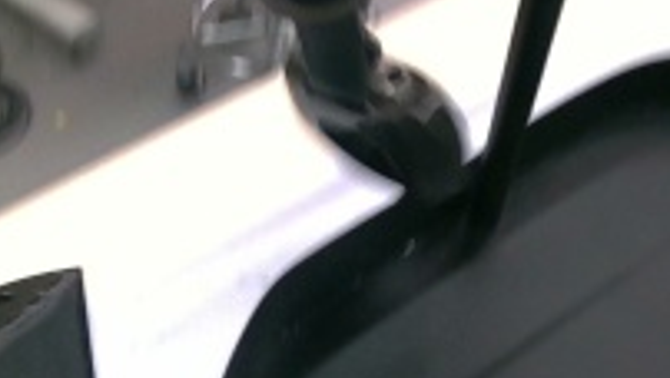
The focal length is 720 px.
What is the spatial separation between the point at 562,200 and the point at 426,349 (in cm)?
8.9

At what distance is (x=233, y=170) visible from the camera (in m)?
0.332

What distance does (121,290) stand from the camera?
280 mm

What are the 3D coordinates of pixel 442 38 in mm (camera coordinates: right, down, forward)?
(58, -80, 397)

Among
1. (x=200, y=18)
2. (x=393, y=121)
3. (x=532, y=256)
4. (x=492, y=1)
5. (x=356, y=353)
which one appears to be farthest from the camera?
(x=200, y=18)

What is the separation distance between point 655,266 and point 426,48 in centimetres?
17.8

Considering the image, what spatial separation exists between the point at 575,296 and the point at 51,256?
21.2 cm

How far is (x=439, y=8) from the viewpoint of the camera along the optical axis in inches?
16.53

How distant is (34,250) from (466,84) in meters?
0.214

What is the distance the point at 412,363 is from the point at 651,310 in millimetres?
89

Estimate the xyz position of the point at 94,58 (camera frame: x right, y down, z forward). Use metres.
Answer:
(-0.472, -0.254, 1.462)

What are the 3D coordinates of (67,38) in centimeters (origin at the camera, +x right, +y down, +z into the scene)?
(-52.0, -29.1, 145.4)

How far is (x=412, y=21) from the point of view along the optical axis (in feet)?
1.348

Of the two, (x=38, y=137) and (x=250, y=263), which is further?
(x=38, y=137)

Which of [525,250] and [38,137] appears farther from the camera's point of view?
[38,137]

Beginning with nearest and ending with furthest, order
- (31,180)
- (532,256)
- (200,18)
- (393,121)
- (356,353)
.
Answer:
(393,121)
(356,353)
(532,256)
(31,180)
(200,18)

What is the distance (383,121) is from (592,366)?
0.112m

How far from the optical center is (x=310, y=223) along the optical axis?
0.302m

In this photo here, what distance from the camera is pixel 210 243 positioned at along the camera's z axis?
0.978 ft

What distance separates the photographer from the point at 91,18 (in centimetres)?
149.4

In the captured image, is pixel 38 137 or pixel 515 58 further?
pixel 38 137

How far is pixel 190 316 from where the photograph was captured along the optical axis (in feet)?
0.876

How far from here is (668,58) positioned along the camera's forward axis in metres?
0.301
